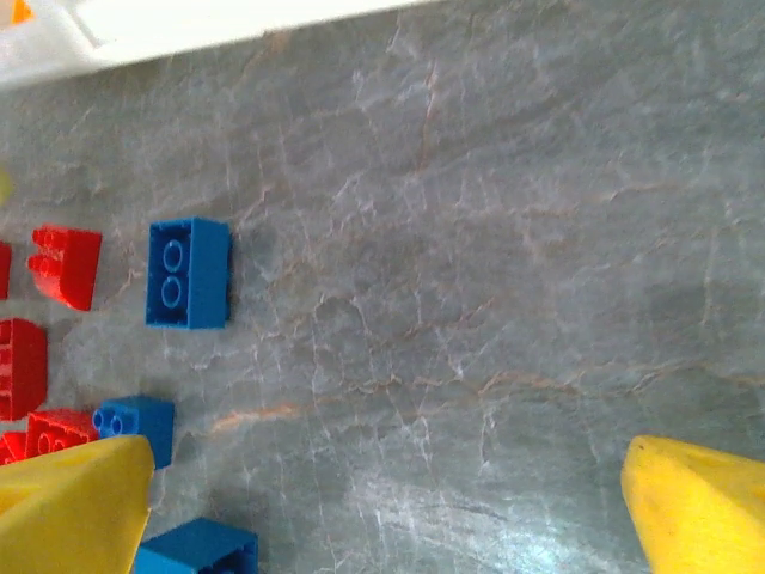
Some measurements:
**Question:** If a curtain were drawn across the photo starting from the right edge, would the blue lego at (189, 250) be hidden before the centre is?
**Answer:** no

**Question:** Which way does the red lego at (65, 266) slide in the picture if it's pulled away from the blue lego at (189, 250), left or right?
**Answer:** left

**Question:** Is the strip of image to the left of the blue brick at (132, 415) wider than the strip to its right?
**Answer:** no

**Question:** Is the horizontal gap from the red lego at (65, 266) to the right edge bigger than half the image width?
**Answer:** yes

